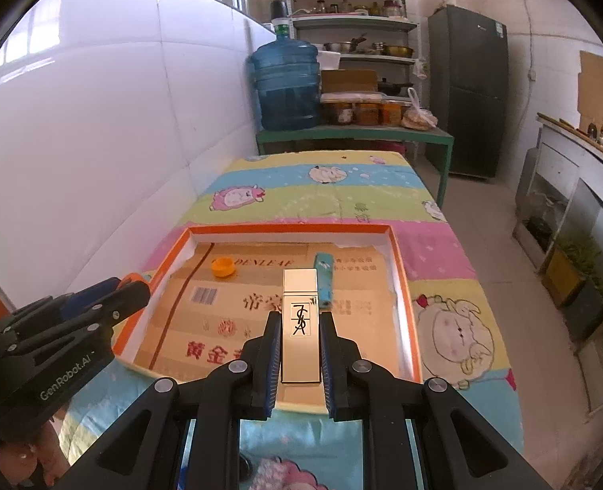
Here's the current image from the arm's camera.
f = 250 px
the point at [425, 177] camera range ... 67.2 inches
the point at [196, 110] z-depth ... 19.4 inches
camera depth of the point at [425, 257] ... 11.9 inches
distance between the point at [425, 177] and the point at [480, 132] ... 25.6 inches
